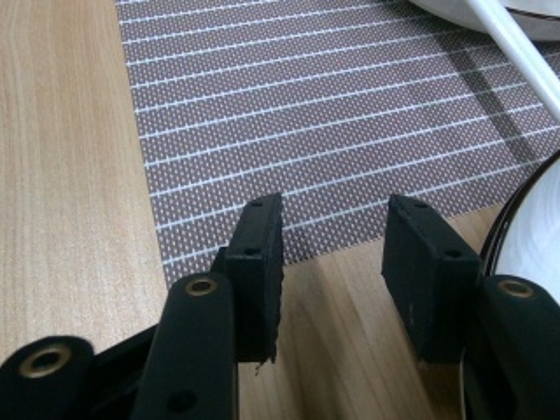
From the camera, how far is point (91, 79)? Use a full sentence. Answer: The distance between the camera and point (91, 79) comes out to 15.7 centimeters.
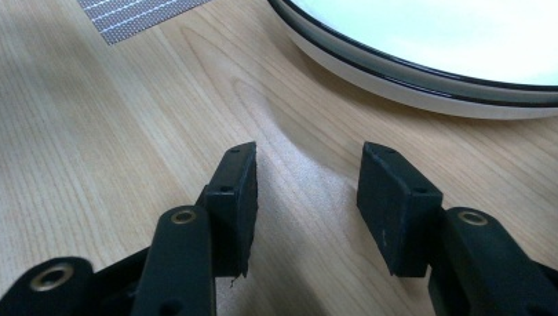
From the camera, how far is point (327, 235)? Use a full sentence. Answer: The distance between the camera and point (327, 235) comes out to 10.4 centimeters.
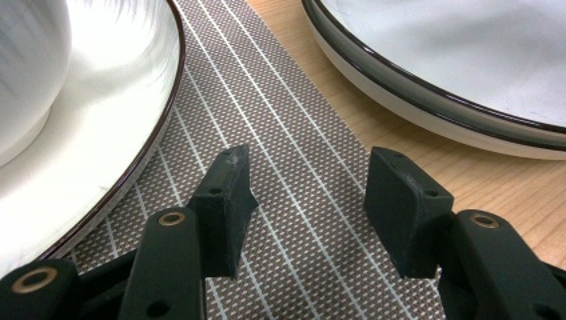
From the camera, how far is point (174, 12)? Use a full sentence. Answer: The distance between the camera and point (174, 12) comes out to 11.4 centimeters.
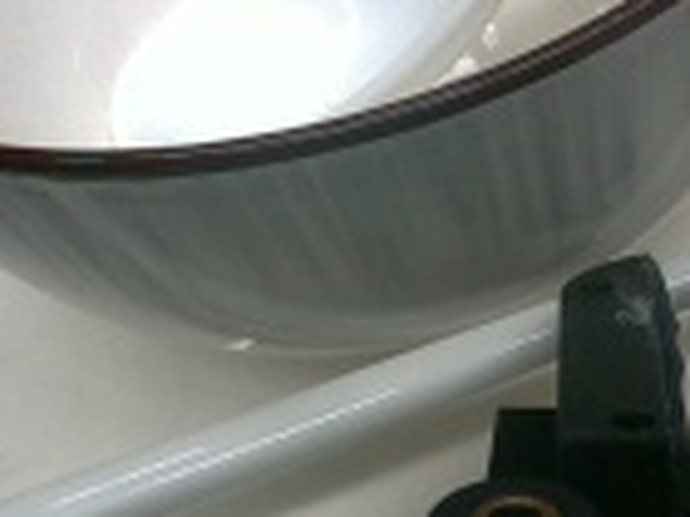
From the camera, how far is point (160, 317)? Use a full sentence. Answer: The distance between the camera and point (160, 317) comes out to 10.2 centimeters.
